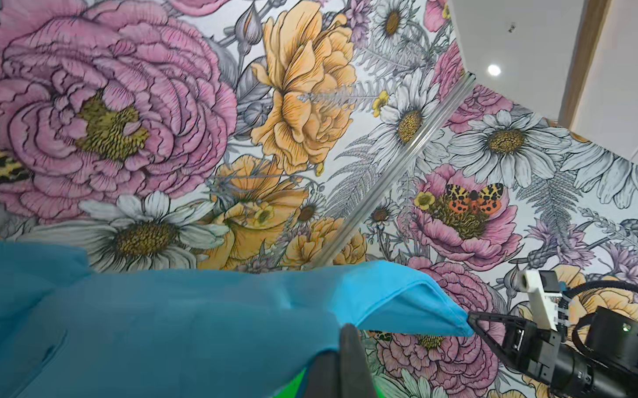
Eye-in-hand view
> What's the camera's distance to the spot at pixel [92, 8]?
Around 369 millimeters.
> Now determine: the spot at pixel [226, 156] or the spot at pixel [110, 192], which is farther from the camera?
The spot at pixel [226, 156].
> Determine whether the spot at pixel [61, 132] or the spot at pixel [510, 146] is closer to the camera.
The spot at pixel [61, 132].
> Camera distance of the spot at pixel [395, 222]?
Around 944 millimeters.
